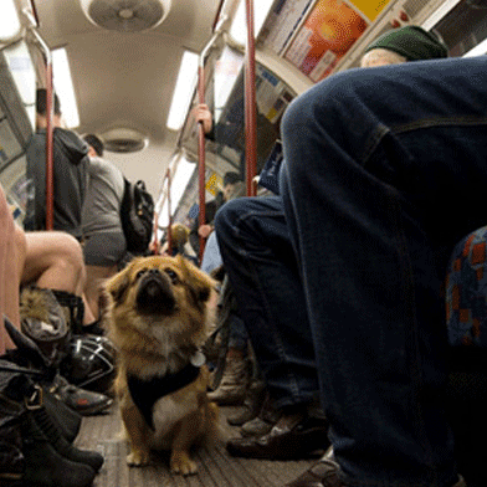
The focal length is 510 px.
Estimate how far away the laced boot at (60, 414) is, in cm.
147.1
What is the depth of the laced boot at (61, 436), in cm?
130.3
